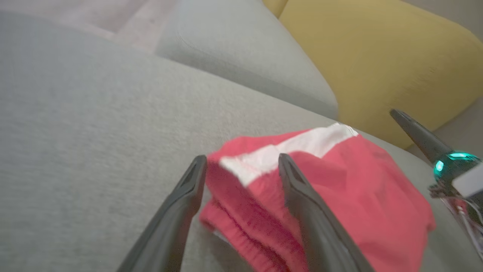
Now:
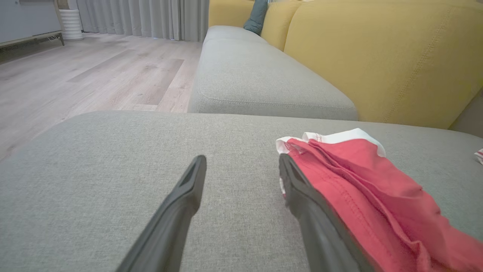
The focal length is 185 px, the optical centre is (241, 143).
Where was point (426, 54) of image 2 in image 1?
[422, 76]
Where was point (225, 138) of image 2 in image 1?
[208, 111]
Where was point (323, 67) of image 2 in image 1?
[316, 53]
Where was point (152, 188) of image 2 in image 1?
[76, 176]
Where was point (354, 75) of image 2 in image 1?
[346, 72]
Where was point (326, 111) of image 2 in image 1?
[312, 102]
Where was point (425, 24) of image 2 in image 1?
[434, 45]
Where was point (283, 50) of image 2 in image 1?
[278, 17]
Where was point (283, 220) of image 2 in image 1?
hidden
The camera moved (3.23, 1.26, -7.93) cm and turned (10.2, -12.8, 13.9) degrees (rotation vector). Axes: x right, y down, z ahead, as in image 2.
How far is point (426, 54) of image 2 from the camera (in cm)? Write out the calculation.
Same point in image 1: (422, 76)
Lens distortion: too large to triangulate
Estimated depth ≈ 46.9 cm
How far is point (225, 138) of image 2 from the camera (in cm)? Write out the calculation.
Same point in image 1: (208, 111)
Lens distortion: small
Corrected for the turn = (208, 111) rotated by (-10.2, 12.8, -13.9) degrees = (247, 148)
Shift in x = 247 − 225 = 22 px
Pixels from centre = 247 − 241 = 6 px
Depth = (focal length × move right − pixels from centre × move ahead) ÷ shift = (185 × 3.23 − 6 × (-7.93)) ÷ 22 = (597.55 − (-47.58)) ÷ 22 = 645.13 ÷ 22 = 29.3 cm
